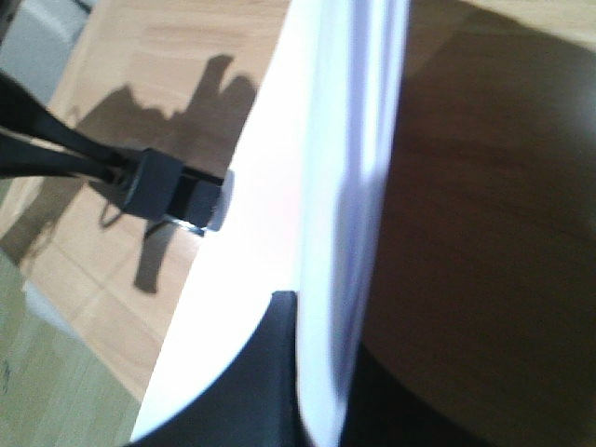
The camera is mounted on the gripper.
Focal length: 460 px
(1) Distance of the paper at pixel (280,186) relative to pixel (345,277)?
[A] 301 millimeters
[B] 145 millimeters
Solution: B
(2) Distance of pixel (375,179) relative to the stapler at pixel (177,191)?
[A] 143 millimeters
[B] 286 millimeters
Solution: A
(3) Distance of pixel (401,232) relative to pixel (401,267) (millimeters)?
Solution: 17 millimeters
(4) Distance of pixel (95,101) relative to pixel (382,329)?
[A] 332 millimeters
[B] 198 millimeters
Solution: A
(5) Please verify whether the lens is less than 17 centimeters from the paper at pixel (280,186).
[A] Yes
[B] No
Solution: B
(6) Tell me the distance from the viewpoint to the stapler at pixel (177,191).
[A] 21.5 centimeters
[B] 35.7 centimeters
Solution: A
